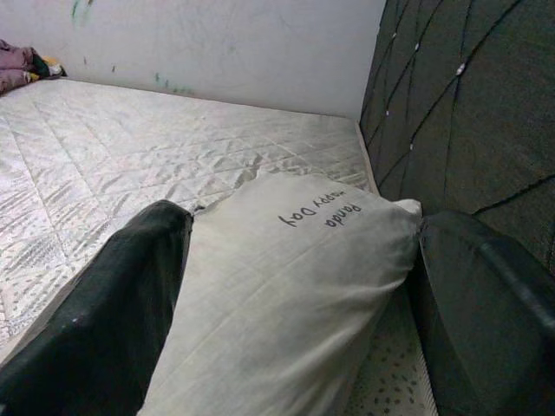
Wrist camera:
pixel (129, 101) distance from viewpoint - 133 centimetres
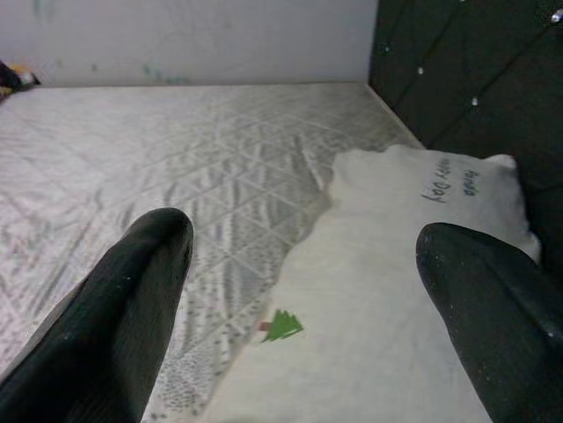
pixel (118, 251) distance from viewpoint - 7 centimetres
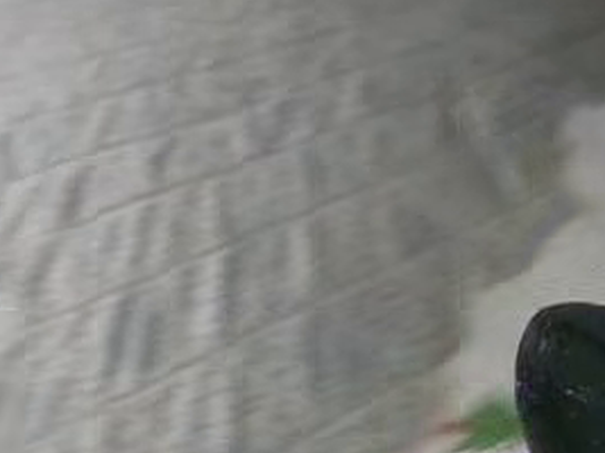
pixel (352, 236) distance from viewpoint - 82 centimetres
